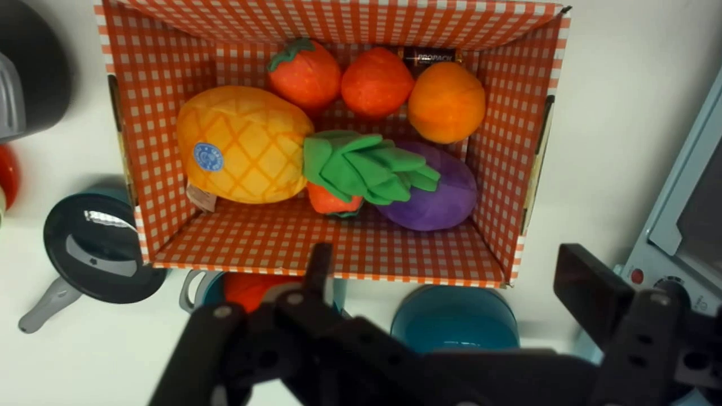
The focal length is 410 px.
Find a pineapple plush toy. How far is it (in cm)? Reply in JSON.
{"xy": [246, 143], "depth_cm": 26.4}
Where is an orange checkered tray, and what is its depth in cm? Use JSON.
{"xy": [362, 252], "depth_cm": 30.6}
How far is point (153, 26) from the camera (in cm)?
27.1
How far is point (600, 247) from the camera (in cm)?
38.1
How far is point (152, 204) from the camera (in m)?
0.289
